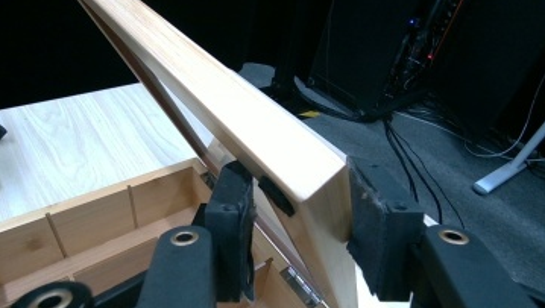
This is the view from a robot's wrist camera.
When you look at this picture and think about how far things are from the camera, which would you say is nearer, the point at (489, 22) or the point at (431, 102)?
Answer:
The point at (489, 22).
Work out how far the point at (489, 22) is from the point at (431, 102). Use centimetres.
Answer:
Approx. 60 centimetres.
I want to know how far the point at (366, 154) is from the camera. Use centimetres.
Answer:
Approx. 161 centimetres.
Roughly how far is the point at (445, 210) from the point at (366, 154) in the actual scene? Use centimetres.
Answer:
Approx. 43 centimetres.
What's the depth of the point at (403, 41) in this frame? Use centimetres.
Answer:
Approx. 154 centimetres.
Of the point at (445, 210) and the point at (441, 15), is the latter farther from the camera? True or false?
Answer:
True.
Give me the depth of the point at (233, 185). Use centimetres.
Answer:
Approx. 8 centimetres.
